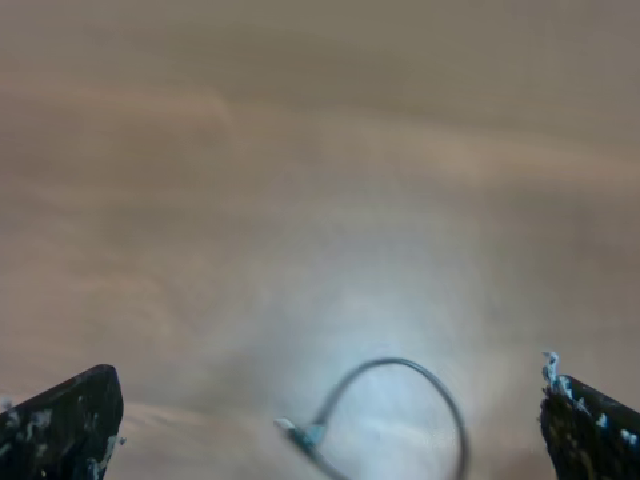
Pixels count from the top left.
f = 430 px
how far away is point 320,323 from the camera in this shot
17.3 in.
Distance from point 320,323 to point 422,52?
12.6 in.
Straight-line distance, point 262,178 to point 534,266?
12.8 in.
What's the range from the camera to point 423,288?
18.1 in.
